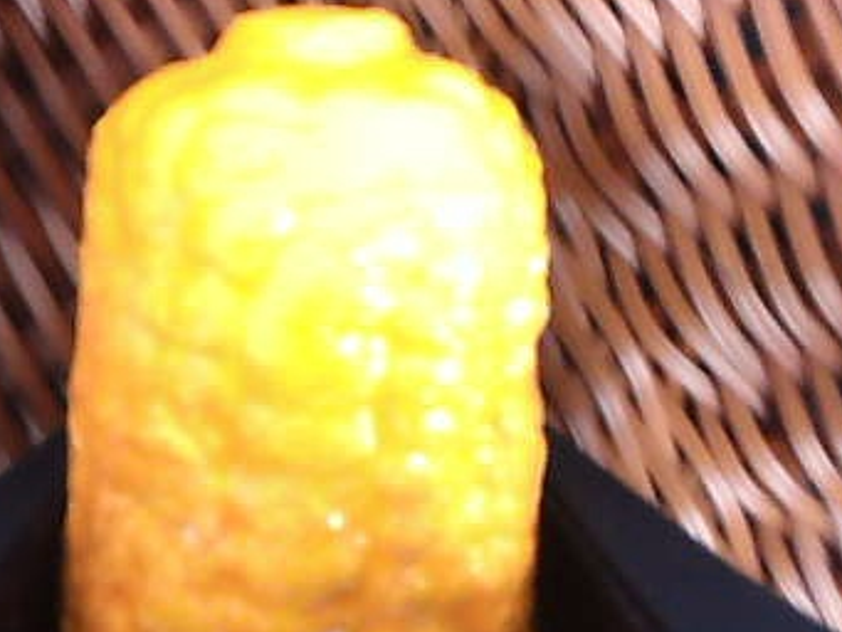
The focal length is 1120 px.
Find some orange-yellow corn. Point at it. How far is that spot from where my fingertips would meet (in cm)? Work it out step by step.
Where the fingertips would meet: at (314, 438), depth ≈ 12.3 cm
Orange-yellow corn: at (309, 388), depth ≈ 7.9 cm
Ahead = object depth − fingertip depth = 7.9 − 12.3 = -4.4 cm
Right of the fingertips ≈ -0.1 cm
Down from the fingertips ≈ -1.4 cm
Straight-line distance = √(ahead² + right² + down²) = √((-4.4)² + (-0.1)² + (-1.4)²) = 4.6 cm
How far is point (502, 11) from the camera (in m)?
0.133
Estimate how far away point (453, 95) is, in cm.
8.6
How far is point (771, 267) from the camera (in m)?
0.123
